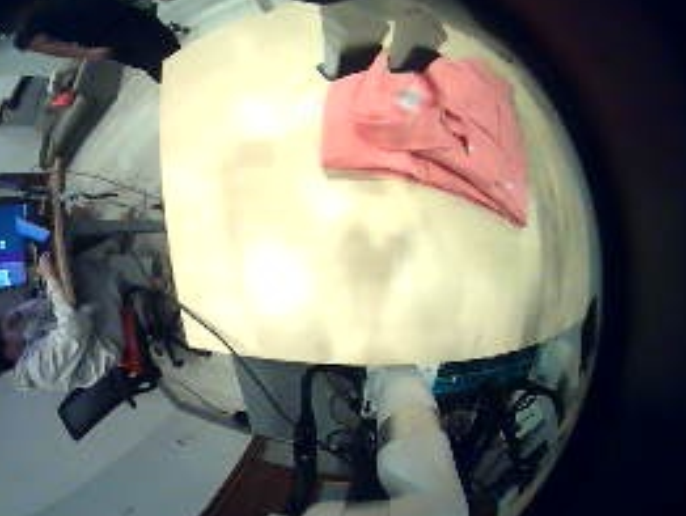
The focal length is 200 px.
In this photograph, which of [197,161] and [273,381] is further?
[273,381]

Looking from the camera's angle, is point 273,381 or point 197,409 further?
point 197,409

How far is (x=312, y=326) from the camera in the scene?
0.969 feet

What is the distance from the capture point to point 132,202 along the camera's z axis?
95.0 centimetres

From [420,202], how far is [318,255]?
0.531 ft

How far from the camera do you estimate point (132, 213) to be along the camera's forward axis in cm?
95.0

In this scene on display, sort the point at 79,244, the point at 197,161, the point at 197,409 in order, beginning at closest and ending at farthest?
the point at 197,161 < the point at 79,244 < the point at 197,409

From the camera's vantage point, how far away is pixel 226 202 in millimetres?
279

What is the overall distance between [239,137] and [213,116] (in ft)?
0.275

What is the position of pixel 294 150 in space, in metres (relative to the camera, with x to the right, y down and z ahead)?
(-0.059, -0.162, 0.275)

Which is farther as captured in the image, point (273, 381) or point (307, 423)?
point (273, 381)

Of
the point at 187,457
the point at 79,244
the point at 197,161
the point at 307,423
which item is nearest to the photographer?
the point at 307,423

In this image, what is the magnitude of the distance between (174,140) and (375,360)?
555 mm

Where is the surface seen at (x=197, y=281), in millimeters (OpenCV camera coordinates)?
(-260, 39, 288)

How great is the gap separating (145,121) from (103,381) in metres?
2.110

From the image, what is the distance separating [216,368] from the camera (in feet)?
3.558

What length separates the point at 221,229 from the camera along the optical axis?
0.924ft

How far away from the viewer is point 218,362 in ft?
3.556

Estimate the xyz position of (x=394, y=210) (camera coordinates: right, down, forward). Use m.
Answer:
(0.072, -0.064, 0.285)

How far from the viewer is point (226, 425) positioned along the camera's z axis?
106.3 centimetres

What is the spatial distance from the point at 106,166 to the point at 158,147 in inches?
39.02

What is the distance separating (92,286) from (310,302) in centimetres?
109.7

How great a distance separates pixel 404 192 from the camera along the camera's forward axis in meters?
0.283
